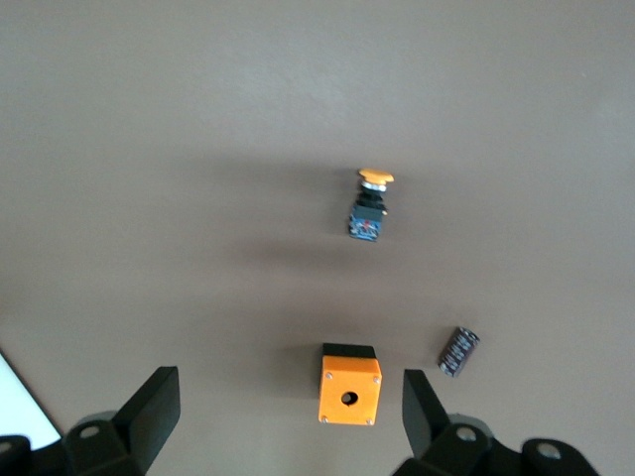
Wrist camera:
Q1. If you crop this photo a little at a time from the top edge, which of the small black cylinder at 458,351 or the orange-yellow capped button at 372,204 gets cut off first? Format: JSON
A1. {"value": "the orange-yellow capped button"}

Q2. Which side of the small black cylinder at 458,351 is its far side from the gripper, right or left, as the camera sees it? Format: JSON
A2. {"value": "right"}

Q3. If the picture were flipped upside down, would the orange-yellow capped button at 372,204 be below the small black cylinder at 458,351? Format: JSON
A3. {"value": "yes"}

